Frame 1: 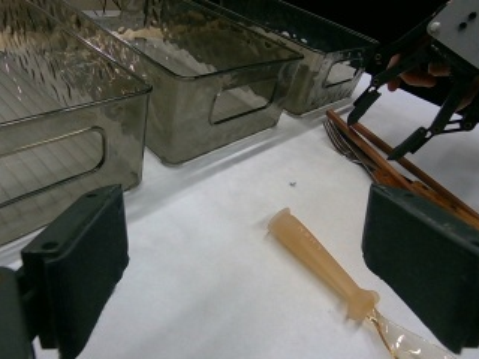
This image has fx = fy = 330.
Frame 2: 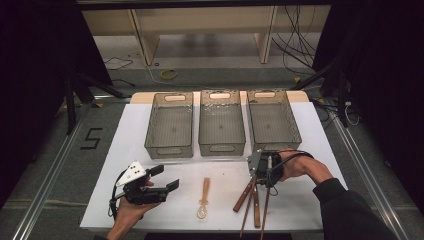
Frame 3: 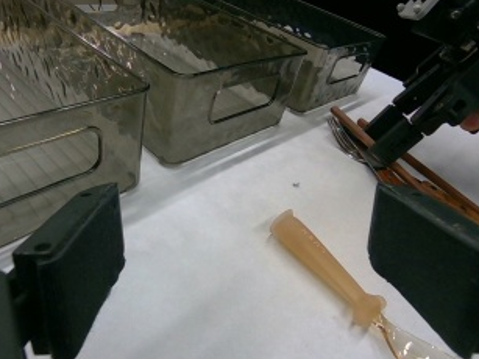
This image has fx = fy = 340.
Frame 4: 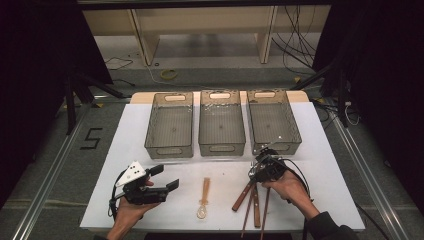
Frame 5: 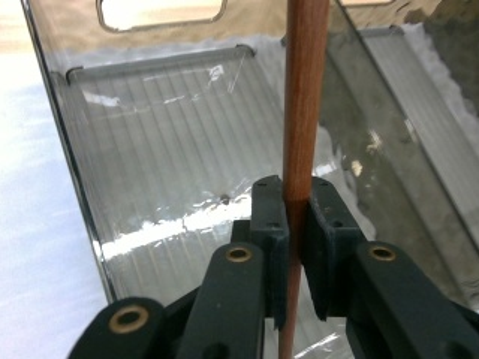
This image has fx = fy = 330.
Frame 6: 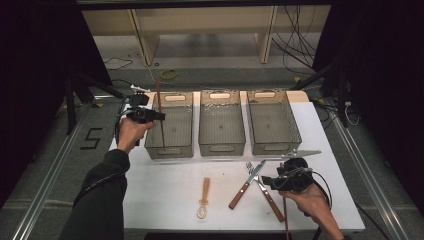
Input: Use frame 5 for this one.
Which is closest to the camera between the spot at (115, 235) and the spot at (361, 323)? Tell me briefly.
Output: The spot at (361, 323) is closer to the camera.
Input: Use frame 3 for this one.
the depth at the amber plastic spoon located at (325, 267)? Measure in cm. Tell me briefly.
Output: Estimated at 20.7 centimetres.
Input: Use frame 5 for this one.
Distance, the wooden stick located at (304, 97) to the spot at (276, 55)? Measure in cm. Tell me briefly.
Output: Looks like 19.9 centimetres.
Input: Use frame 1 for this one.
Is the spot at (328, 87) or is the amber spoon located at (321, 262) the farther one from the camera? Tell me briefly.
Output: The spot at (328, 87) is further.
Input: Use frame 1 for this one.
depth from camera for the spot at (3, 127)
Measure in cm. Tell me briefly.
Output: The spot at (3, 127) sits about 13.2 centimetres away.
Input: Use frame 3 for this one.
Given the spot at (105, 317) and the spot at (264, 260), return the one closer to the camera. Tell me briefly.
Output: The spot at (105, 317) is closest.
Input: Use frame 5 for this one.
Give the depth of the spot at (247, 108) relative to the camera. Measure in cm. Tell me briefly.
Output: The camera is 26.1 centimetres from the spot at (247, 108).
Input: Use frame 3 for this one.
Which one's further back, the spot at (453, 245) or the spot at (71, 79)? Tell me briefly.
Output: The spot at (71, 79).
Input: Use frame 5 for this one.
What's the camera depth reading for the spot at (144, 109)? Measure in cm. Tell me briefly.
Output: It's roughly 24.2 centimetres from the lens.
